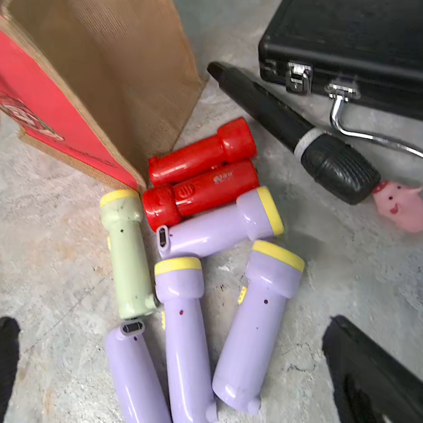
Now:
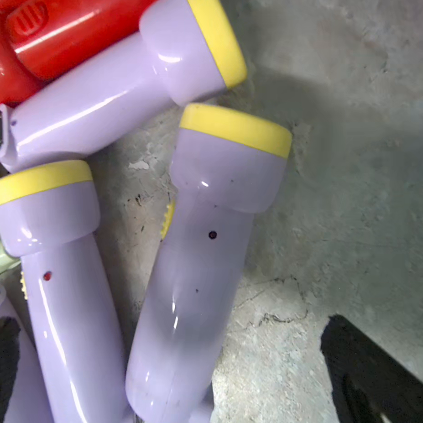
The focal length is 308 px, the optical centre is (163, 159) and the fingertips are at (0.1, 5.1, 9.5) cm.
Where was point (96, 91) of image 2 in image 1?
[212, 226]
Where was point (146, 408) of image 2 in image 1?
[226, 393]
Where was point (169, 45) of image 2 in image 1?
[249, 212]
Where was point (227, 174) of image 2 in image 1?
[274, 275]
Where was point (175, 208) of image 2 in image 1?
[248, 287]
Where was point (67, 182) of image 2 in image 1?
[193, 268]
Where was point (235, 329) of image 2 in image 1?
[273, 372]
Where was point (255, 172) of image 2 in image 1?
[288, 276]
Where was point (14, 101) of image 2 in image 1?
[169, 224]
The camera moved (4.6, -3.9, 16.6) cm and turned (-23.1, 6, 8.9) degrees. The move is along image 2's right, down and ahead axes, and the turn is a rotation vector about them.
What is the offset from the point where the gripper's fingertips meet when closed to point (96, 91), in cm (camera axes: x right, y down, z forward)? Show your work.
Match in image 1: (212, 226)
Lens distortion: small
Corrected for the turn = (212, 226) rotated by (23.1, -6, -8.9) degrees = (179, 95)
Shift in x = 179 - 96 = 83 px
Pixels from centre = 179 - 163 = 16 px
Depth = (focal length * move right - pixels from centre * move ahead) / shift = (308 * 4.6 - 16 * 16.6) / 83 = (1416.8 - 265.6) / 83 = 1151.2 / 83 = 13.9 cm
Right of the camera: about -3.1 cm
Down from the camera: about -2.9 cm
From the fingertips = (right, down, depth) - fingertips = (-3.1, -2.9, 13.9) - (0.1, 5.1, 9.5) = (-3.2, -8.0, 4.4) cm
Would the fingertips close on that exact spot? no
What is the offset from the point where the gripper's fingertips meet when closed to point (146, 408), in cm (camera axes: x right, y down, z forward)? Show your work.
Match in image 1: (226, 393)
Lens distortion: small
Corrected for the turn = (226, 393) rotated by (23.1, -6, -8.9) degrees = (205, 227)
Shift in y = 227 - 408 = -181 px
Pixels from centre = 227 - 159 = 68 px
Depth = (focal length * move down - pixels from centre * move ahead) / shift = (308 * (-3.9) - 68 * 16.6) / (-181) = (-1201.2 - 1128.8) / (-181) = -2330 / (-181) = 12.9 cm
Right of the camera: about -0.7 cm
Down from the camera: about 9.8 cm
From the fingertips = (right, down, depth) - fingertips = (-0.7, 9.8, 12.9) - (0.1, 5.1, 9.5) = (-0.8, 4.7, 3.4) cm
Would the fingertips close on that exact spot? no
